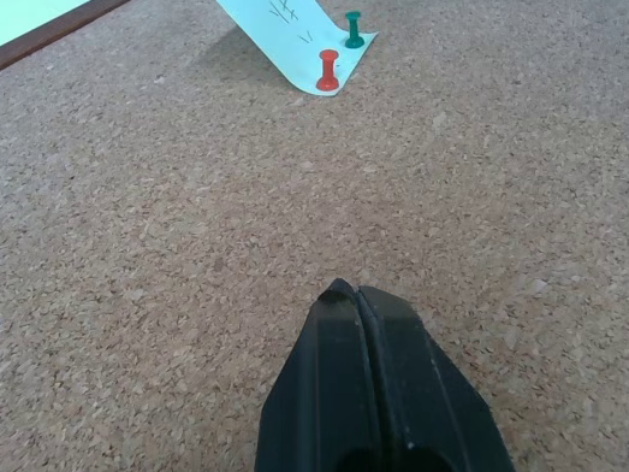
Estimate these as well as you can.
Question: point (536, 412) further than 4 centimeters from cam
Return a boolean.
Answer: true

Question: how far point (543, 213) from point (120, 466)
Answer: ~11.4 centimeters

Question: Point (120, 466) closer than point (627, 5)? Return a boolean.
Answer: true

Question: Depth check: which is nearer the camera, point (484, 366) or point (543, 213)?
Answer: point (484, 366)

